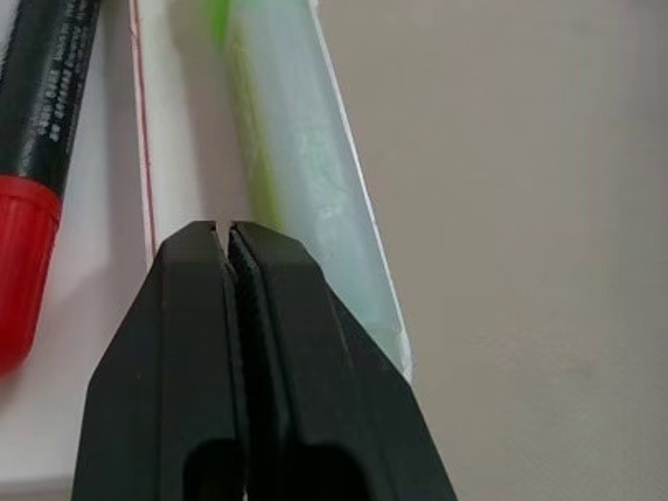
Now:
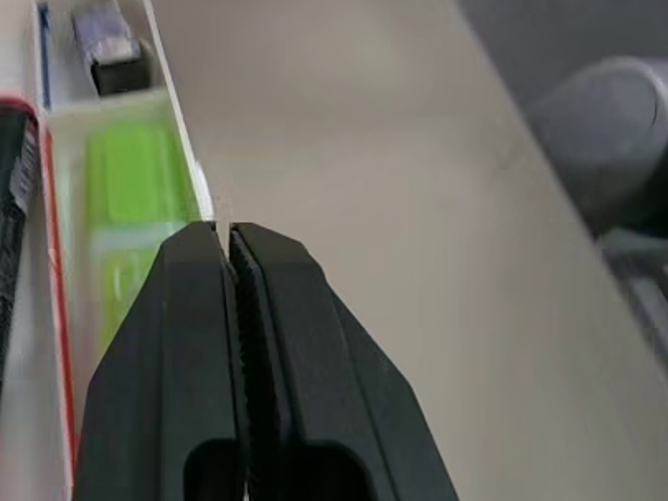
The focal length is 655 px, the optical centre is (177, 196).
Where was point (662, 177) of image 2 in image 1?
out of view
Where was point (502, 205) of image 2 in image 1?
[640, 30]
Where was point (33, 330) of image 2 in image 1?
[102, 114]
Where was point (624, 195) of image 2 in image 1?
out of view
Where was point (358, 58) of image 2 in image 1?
out of view
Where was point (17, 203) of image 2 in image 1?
out of view
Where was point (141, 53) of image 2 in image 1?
out of view
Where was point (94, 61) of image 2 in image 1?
out of view
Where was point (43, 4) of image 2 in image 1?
out of view
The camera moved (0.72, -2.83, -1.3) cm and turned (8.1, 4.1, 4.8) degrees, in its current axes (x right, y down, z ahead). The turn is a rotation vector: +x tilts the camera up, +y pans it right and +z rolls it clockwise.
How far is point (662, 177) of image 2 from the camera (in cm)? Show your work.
Same point in image 1: out of view, so can't triangulate
Depth by eye: about 30.4 cm
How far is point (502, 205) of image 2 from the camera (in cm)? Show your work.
Same point in image 1: (640, 30)
Lens distortion: too large to triangulate
Depth by eye: about 17.9 cm
